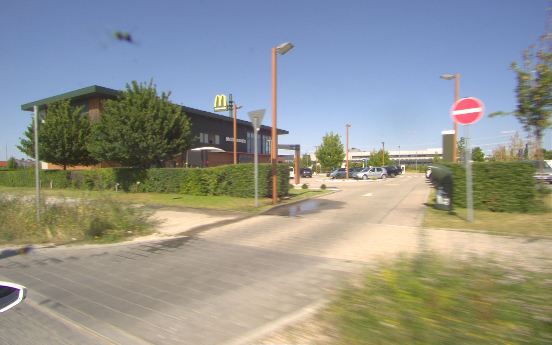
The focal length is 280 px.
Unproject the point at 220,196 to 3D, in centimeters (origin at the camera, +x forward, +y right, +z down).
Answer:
(1389, -273, 88)

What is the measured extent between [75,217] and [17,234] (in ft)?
3.89

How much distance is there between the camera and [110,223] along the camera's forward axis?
6.86 m

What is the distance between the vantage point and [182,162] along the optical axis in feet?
127

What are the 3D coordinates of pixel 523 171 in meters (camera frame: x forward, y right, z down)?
(8.10, 7.11, -0.17)

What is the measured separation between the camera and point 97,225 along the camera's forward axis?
6740 millimetres

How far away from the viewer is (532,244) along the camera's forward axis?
5.13m

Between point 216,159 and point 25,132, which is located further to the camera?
point 216,159

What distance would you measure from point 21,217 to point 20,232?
492 millimetres

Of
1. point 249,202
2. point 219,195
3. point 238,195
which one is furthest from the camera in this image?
point 219,195

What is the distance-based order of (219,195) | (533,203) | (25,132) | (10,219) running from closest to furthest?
(10,219)
(533,203)
(219,195)
(25,132)

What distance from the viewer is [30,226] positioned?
6.76m

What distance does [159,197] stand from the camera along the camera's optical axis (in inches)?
532

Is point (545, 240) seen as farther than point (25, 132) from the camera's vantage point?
No

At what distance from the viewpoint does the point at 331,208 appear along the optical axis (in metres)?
9.90

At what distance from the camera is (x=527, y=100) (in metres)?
8.52

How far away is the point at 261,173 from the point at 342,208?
4082mm

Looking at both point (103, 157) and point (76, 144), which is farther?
point (76, 144)

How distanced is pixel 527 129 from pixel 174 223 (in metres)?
10.6

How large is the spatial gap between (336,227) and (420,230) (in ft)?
6.13

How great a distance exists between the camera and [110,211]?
24.6ft

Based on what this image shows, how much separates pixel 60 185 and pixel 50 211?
61.3ft

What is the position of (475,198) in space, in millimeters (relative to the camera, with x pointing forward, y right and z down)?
(8842, 6254, 625)
